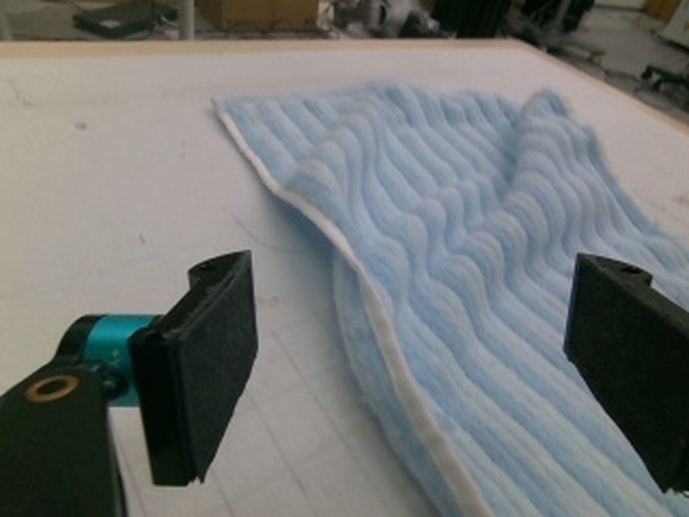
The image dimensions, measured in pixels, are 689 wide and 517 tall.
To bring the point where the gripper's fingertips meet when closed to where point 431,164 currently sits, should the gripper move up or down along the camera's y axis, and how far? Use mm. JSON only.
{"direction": "up", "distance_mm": 65}

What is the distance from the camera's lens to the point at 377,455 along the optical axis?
151 millimetres

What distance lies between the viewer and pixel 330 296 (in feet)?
0.66

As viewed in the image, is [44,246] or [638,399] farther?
[44,246]

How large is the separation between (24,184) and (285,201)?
0.386 feet

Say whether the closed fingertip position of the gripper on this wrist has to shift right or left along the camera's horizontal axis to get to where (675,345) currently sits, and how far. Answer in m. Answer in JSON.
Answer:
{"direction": "right", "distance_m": 0.035}

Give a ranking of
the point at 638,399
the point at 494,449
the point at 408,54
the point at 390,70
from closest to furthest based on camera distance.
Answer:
the point at 638,399 → the point at 494,449 → the point at 390,70 → the point at 408,54

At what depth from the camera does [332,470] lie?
145 mm

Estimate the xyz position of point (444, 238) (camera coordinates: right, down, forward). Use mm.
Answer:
(51, -10, 237)

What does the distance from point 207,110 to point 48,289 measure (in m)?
0.16

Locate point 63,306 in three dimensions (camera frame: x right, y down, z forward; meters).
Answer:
(-0.101, 0.018, 0.173)

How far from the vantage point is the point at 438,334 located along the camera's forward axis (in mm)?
194

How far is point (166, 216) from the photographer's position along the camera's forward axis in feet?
0.72

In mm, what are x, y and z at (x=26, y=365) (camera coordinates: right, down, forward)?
(-102, 34, 154)

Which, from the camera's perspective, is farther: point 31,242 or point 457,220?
point 457,220

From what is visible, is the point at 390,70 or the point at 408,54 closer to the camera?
the point at 390,70

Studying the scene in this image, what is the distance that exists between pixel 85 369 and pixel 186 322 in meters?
0.01

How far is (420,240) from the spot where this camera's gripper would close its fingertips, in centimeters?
11.8

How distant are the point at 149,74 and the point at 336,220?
0.21 metres

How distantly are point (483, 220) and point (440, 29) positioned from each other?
94.12 inches

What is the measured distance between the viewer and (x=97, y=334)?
0.250ft

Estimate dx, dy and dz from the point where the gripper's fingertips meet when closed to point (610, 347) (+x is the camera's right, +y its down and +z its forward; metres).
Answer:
(0.034, 0.009, -0.029)

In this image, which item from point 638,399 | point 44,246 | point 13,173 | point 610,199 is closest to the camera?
point 638,399

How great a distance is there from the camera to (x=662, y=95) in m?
2.80

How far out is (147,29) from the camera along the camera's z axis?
2004 millimetres

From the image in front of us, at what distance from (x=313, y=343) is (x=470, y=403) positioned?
0.207 ft

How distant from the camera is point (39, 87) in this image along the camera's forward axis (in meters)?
0.28
